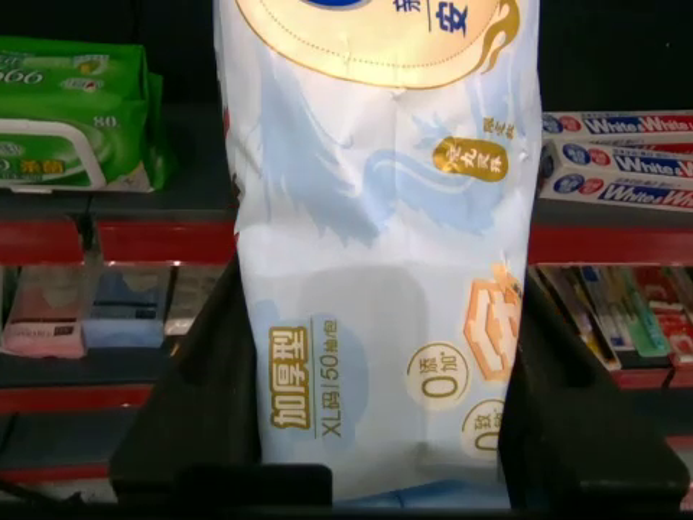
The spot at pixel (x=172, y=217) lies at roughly 15.2 in from the camera.
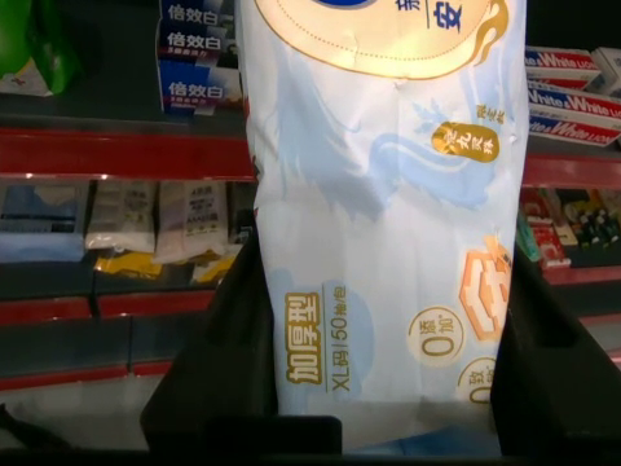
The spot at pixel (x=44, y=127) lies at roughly 12.9 in from the camera.
